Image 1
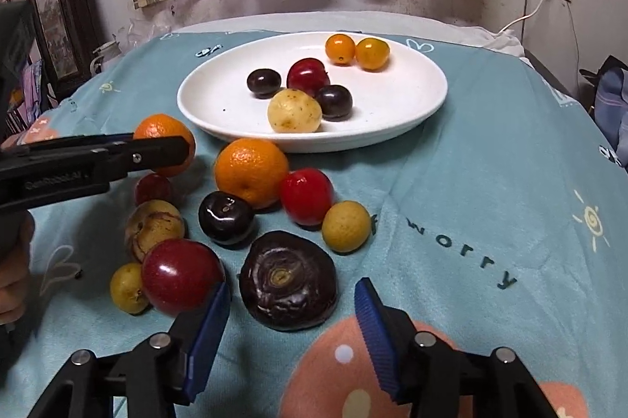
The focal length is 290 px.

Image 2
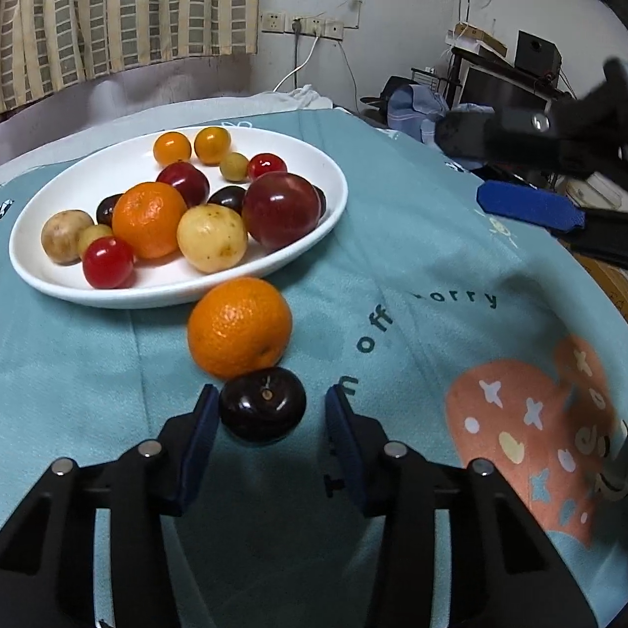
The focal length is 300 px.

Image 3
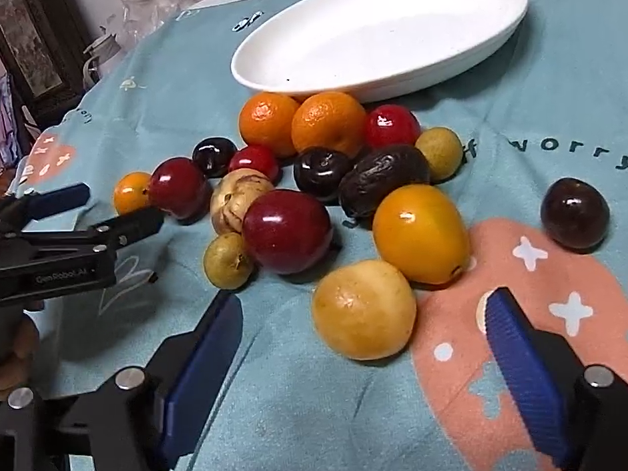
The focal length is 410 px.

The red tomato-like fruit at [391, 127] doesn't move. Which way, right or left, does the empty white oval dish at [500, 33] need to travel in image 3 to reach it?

Left

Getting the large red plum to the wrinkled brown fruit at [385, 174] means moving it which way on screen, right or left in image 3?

Right

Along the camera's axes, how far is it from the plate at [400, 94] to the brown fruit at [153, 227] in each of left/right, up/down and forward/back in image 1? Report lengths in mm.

183 mm to the left; 122 mm down; 100 mm back

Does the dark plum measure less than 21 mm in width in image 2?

Nope

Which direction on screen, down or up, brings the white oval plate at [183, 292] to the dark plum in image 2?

Down

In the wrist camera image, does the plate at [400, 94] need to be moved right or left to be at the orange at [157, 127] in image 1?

Left

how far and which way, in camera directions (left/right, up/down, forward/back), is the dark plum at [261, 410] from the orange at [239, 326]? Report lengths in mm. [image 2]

8 mm to the right; 29 mm down; 9 mm back

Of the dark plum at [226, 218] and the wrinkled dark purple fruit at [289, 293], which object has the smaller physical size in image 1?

The dark plum

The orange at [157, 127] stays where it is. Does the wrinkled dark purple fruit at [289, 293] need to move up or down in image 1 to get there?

Up

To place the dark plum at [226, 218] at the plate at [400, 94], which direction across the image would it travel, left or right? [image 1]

Right

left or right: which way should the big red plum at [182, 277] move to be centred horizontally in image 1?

Right

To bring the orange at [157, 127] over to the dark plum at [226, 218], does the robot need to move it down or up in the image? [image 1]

Down

